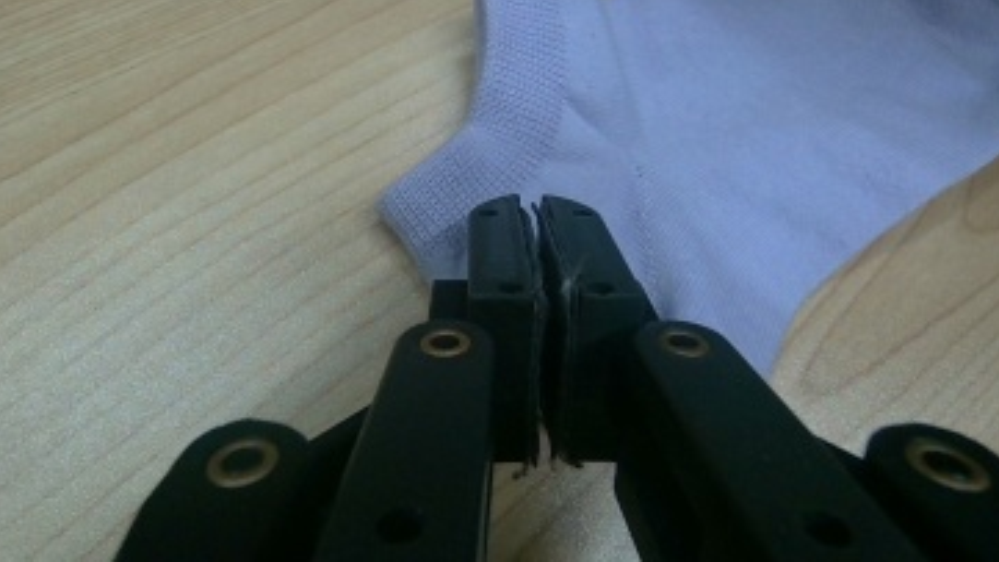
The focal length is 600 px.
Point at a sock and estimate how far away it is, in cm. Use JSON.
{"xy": [751, 103], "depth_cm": 13.6}
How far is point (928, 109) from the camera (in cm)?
14.0
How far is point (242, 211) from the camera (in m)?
0.115
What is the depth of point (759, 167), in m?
0.128
